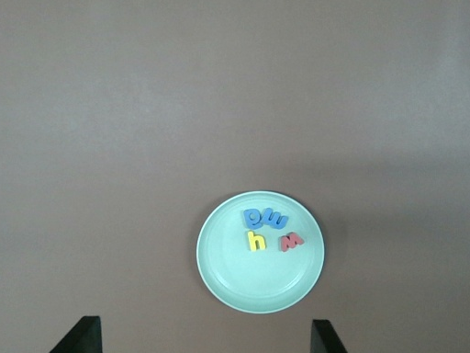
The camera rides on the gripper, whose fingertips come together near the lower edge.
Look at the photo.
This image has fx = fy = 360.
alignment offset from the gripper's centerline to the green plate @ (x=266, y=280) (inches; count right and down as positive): (3, 4)
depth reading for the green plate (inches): 23
